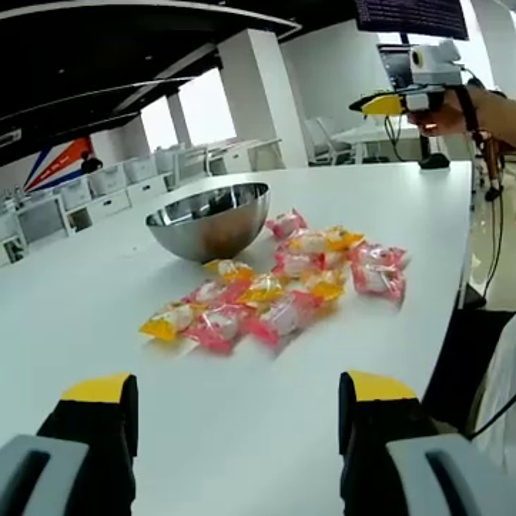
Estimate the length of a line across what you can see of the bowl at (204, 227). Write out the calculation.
Physical size ≈ 15.7 cm
Opposite edges: (157, 239), (266, 212)
Size in the image = √((266 − 157)² + (239 − 212)²) = 112 px
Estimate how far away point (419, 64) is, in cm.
33.4
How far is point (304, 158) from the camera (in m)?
4.598
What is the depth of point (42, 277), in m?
0.635
